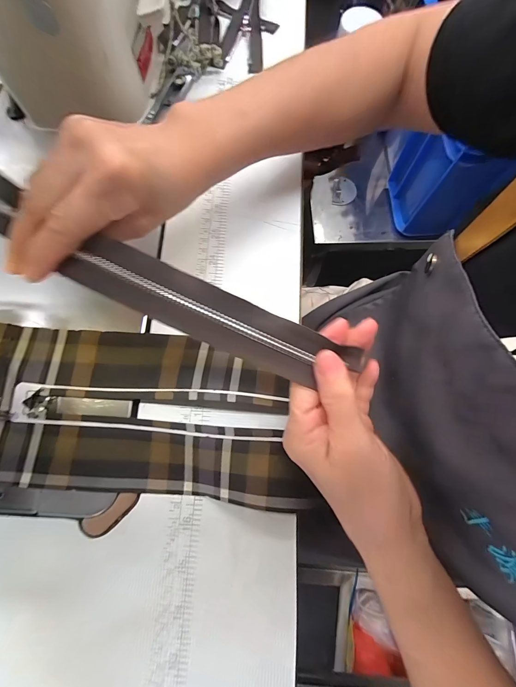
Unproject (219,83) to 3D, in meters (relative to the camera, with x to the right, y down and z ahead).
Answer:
(-0.039, -0.264, 0.317)

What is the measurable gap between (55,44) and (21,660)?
0.41m

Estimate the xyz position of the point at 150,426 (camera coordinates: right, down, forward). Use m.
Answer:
(-0.077, 0.059, 0.222)

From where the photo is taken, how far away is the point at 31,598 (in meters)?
0.20

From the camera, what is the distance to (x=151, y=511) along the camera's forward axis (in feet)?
0.71

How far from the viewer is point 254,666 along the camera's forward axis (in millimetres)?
197

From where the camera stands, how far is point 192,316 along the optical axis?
0.18 meters

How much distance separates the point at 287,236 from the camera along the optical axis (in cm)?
27.4

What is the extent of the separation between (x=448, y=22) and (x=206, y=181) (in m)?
0.19

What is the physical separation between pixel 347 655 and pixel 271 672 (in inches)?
24.81

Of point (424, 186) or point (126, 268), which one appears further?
point (424, 186)

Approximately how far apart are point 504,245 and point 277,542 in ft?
0.75

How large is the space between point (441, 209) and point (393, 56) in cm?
35.3

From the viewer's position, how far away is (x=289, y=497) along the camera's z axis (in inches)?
8.01

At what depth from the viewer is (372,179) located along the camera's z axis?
602 millimetres

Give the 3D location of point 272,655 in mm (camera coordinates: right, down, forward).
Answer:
(9, 198, 198)

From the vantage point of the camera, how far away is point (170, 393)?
0.23 metres

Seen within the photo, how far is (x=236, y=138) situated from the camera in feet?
0.67

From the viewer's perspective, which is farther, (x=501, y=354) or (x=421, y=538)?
(x=421, y=538)

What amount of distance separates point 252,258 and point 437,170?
0.37 m

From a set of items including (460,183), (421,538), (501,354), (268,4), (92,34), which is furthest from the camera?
(460,183)

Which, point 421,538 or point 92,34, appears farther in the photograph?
point 92,34

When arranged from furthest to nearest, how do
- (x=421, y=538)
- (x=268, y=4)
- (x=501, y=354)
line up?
(x=268, y=4), (x=421, y=538), (x=501, y=354)
